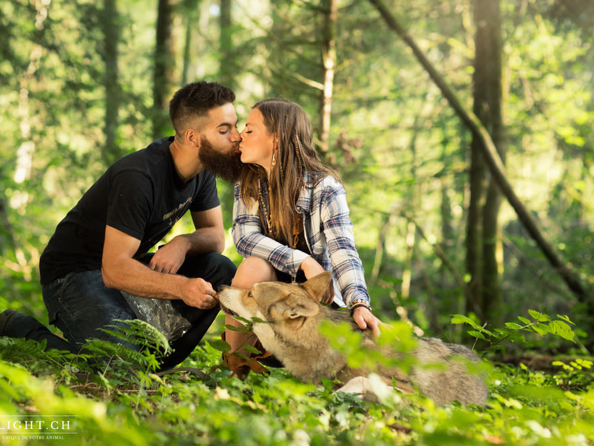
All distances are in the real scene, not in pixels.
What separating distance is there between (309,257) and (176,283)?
1085 millimetres

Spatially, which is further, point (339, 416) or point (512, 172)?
point (512, 172)

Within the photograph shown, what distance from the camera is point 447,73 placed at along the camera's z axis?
1096 cm

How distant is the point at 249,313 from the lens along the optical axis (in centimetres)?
355

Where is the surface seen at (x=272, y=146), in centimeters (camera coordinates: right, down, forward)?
(-22, -67, 419)

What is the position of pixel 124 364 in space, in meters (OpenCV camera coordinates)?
(-1.16, 0.95, 3.15)

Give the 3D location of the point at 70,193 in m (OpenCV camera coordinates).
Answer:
(-6.84, -0.89, 14.16)

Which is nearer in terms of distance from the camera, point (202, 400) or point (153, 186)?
point (202, 400)

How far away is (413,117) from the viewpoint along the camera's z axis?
1486 centimetres

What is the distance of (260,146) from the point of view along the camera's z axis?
13.8 ft

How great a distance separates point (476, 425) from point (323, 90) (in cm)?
561

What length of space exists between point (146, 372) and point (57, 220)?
51.4ft

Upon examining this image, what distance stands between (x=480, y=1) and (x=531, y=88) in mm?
3713

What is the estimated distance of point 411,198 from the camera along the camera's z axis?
15.2 meters

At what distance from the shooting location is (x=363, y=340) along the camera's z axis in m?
3.20

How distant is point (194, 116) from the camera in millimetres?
4582

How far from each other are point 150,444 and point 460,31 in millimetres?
11571

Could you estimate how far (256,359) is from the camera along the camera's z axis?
12.3ft

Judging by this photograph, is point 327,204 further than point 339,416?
Yes

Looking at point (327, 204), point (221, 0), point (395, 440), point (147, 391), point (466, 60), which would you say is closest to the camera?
point (395, 440)

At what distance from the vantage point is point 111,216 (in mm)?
3900

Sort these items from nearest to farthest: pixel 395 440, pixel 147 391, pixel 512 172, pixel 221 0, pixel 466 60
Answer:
pixel 395 440 < pixel 147 391 < pixel 512 172 < pixel 466 60 < pixel 221 0

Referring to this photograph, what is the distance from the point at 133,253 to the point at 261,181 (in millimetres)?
1293
